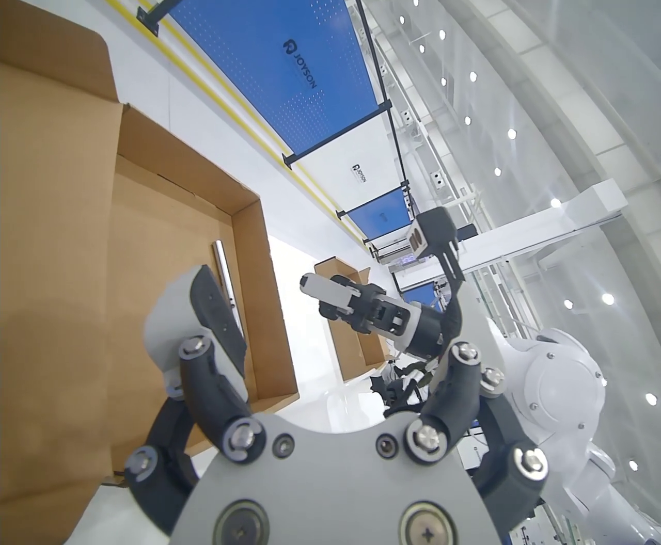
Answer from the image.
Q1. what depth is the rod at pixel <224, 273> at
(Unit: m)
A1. Approx. 0.36 m.

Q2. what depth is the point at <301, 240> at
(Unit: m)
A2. Approx. 2.14 m.

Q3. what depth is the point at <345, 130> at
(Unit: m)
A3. Approx. 2.22 m.

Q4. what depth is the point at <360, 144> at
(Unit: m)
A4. Approx. 2.45 m.

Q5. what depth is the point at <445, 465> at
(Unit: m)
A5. Approx. 0.05 m.

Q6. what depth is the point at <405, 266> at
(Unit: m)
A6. Approx. 5.00 m.

